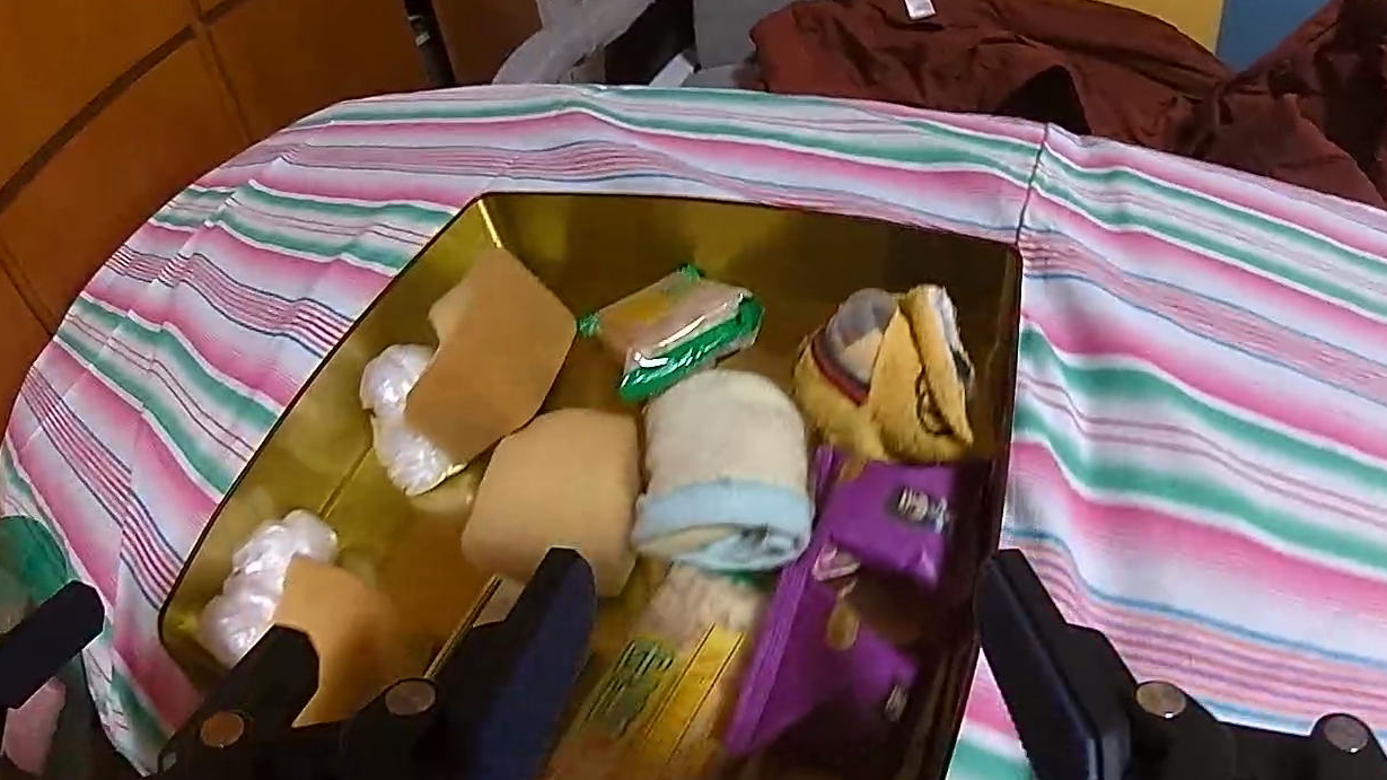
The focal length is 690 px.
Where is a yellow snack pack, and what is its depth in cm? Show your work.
Pixel: (684, 318)
Edge pixels: (617, 358), (746, 289)
Size in the image = √((746 - 617)² + (358 - 289)²) = 146 px
Actual size ≈ 5.1 cm
Distance = focal length · actual size / size in the image = 690 · 5.1 / 146 = 24.1 cm
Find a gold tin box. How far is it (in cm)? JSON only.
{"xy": [526, 217], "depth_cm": 33.5}
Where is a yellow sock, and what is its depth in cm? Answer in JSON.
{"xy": [898, 375], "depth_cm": 22.7}
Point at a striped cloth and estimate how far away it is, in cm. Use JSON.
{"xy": [1305, 395], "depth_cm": 26.3}
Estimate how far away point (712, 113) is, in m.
0.46
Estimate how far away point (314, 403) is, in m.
0.25
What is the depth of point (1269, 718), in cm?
17.3
